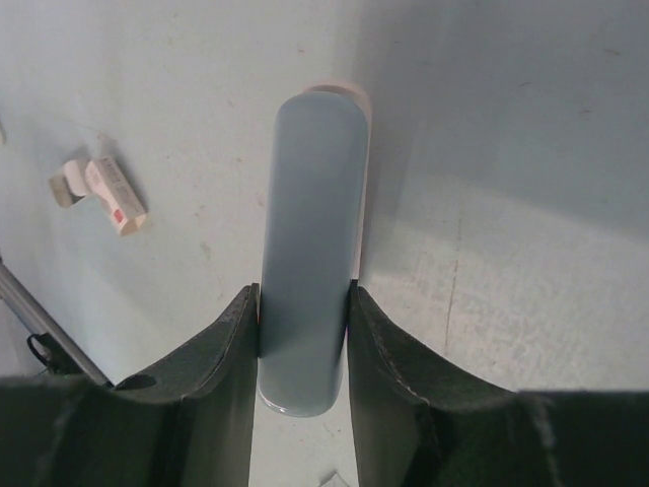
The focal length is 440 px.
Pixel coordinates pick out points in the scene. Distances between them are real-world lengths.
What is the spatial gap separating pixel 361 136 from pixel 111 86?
0.24 m

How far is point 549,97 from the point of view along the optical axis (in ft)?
0.46

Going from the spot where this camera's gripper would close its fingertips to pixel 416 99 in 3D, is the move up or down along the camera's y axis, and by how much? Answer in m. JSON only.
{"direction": "up", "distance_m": 0.071}

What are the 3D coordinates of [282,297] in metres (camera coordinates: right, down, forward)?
(-0.013, 0.017, 0.137)

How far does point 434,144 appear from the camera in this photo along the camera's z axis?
0.547 ft

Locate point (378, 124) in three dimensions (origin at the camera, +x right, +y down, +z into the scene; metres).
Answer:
(0.022, -0.048, 0.179)

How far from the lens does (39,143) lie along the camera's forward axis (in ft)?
1.35

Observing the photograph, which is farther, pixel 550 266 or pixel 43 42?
pixel 43 42

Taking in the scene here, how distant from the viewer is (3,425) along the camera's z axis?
0.101ft

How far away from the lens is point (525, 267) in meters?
0.16

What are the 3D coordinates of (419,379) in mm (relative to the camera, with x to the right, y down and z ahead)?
(16, 23, 73)

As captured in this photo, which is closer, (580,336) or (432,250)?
(580,336)

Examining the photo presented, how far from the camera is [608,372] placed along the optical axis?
15.4cm

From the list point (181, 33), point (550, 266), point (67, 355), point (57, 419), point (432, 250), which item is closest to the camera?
point (57, 419)

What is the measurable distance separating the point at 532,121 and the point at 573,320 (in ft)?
0.23

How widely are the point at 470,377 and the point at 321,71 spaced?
150 mm

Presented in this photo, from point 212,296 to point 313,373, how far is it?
17.7 centimetres

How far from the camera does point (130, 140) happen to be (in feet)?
0.99

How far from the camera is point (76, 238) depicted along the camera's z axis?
0.43 m

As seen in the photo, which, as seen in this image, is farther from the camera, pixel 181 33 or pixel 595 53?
pixel 181 33

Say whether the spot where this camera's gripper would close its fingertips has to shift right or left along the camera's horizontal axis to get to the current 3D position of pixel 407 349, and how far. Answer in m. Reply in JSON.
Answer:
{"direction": "right", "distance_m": 0.024}

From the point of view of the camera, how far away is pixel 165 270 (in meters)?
0.33

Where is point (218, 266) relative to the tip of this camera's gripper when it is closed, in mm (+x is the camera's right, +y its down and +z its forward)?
(-62, -2, 134)

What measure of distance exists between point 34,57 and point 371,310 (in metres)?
0.40

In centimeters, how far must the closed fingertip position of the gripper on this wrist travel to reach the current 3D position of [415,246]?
6.1

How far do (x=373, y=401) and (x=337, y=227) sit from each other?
0.225 feet

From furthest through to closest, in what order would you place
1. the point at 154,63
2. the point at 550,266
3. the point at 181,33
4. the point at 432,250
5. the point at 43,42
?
the point at 43,42
the point at 154,63
the point at 181,33
the point at 432,250
the point at 550,266
